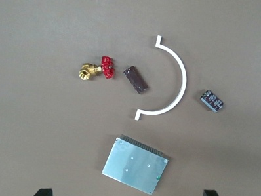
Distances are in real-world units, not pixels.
Prompt: Please estimate how far the point at (137, 55) lies from the point at (142, 127).
Response: 172 millimeters

Prompt: Are the camera and the metal box at (135, 164) separated by more than 400 millimeters?
Response: yep

Prompt: The capacitor at (135, 78) — depth?
Response: 580 millimeters

Prompt: Quick one: depth of the point at (52, 177)?
Response: 659 millimeters

